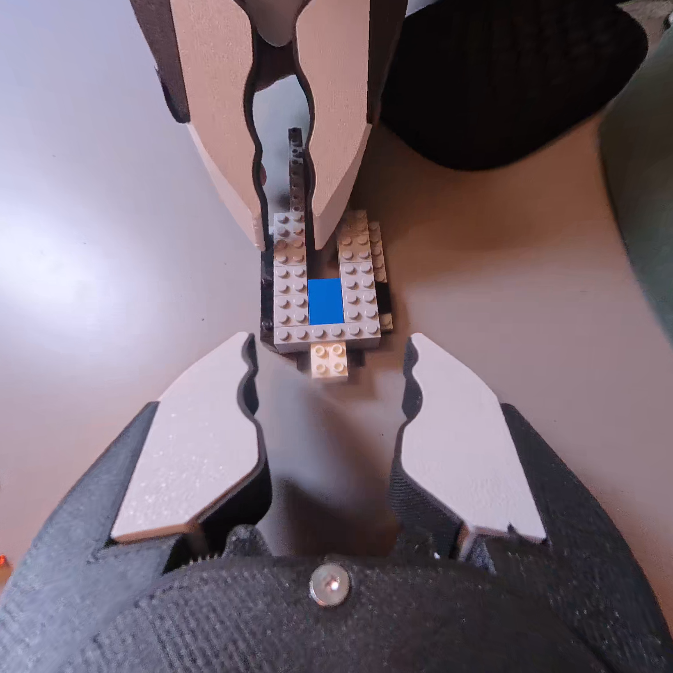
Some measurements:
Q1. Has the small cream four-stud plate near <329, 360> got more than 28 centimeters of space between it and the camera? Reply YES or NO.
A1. NO.

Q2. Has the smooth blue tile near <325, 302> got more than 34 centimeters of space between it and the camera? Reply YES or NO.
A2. NO.

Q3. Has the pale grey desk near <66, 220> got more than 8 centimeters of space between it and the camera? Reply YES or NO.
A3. YES.

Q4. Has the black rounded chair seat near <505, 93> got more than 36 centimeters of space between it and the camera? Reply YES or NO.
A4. NO.

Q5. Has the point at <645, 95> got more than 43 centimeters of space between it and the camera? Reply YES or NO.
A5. NO.

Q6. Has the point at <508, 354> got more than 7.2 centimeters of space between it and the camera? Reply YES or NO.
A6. YES.

